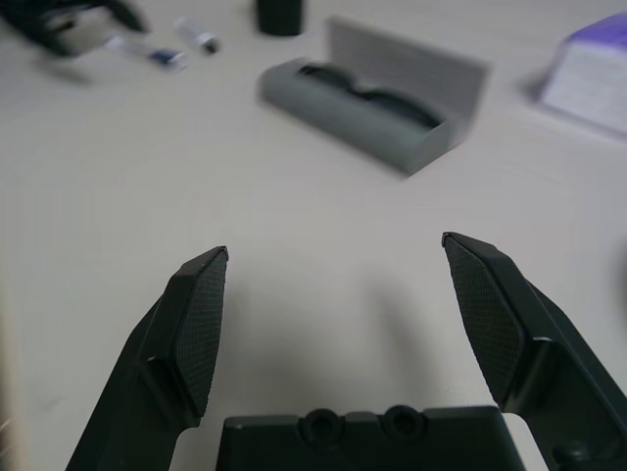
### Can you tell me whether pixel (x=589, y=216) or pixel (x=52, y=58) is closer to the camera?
Pixel (x=589, y=216)

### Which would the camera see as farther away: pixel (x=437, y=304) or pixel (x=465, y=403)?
Pixel (x=437, y=304)

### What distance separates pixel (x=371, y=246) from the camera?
9.2 inches

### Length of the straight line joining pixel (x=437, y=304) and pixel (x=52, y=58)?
15.3 inches

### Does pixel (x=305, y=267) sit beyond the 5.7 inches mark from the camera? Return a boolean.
True

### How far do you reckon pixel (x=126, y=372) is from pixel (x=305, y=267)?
5.7 inches

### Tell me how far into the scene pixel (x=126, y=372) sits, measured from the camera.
3.0 inches

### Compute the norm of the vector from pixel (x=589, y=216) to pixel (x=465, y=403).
7.3 inches

